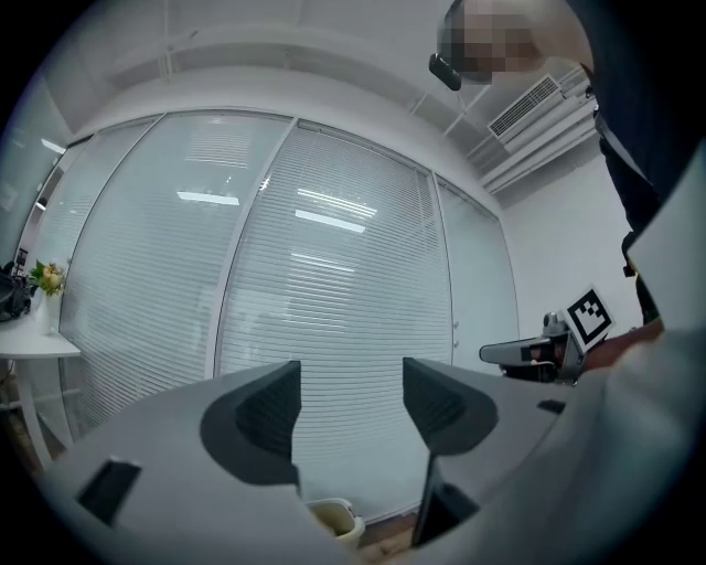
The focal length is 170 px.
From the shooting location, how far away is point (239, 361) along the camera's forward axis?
347 millimetres

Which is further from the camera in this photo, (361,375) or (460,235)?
(460,235)

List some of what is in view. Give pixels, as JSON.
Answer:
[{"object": "bin", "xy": [337, 521]}]

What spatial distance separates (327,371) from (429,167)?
1060 mm

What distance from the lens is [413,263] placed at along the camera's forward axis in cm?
59.3

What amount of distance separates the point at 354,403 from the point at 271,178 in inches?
29.58

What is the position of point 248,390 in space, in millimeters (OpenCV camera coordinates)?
(-37, 38, 48)

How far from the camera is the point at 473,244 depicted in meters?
0.793

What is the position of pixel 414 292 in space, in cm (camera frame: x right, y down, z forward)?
(21.6, 3.6, 56.7)

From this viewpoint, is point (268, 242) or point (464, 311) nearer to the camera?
point (268, 242)

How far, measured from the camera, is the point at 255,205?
17.08 inches

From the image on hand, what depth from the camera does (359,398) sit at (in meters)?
0.429

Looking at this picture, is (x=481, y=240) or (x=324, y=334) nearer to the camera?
(x=324, y=334)

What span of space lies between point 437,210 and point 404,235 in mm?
296

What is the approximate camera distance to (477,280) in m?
0.739

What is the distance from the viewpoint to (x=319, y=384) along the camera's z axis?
0.403 metres

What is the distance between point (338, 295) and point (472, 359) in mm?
692

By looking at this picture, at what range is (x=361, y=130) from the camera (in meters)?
0.682
